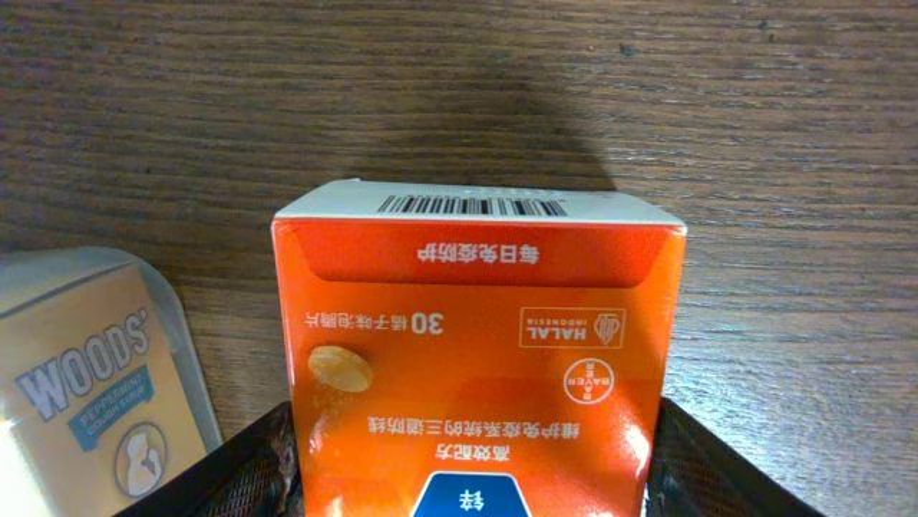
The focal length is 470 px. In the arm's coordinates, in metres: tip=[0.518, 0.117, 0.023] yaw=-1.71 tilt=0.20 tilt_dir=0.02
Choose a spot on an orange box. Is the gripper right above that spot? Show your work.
Orange box: pixel (481, 331)
Going straight down, the gripper lands at: (453, 428)
Offset right in the picture ≈ 0.004 m
Offset up in the picture ≈ 0.026 m
Picture right, in the arm's axes = (cos(yaw), sin(yaw)) = (cos(-1.71), sin(-1.71)) = (-0.139, -0.990)
Picture up, in the arm's axes = (-sin(yaw), cos(yaw)) = (0.990, -0.139)
Move = offset right × picture right + offset up × picture up = 0.004 × (-0.139, -0.990) + 0.026 × (0.990, -0.139) = (0.025, -0.008) m
Target = tip + move = (0.518, 0.117) + (0.025, -0.008) = (0.543, 0.109) m
Length of the move = √(0.025² + (-0.008)²) = 0.026 m
Lined up (within 0.02 m)? 0.026 ≥ 0.02, so no
